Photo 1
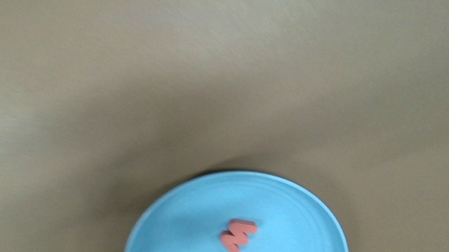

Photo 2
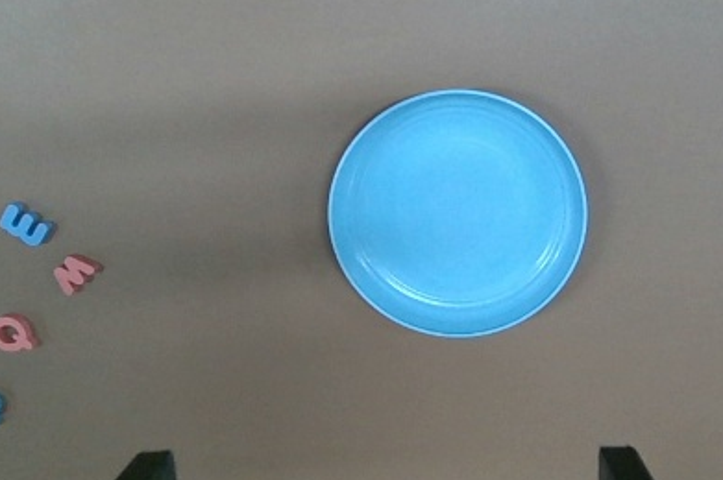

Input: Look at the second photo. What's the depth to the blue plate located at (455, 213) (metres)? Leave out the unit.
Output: 0.566
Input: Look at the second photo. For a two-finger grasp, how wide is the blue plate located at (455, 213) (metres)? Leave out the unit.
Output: 0.200
